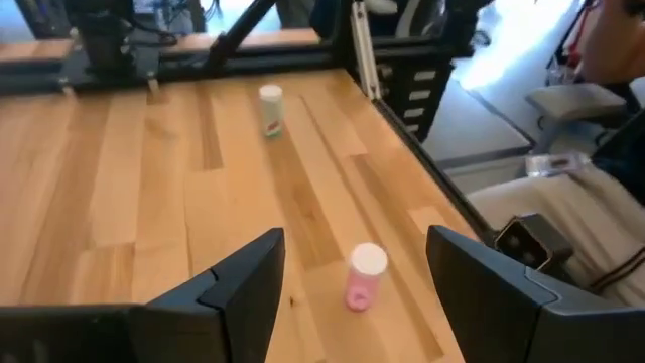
(1) how to center the jaws on the pink bottle? left or right, up or down, how much
In mm, please. Format: JSON Positive means right and down.
Solution: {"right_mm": 20, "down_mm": 75}
(2) How far in the gripper's pointing direction does the pink bottle lie beyond the fingertips in mm? Format: JSON
Solution: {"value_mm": 104}
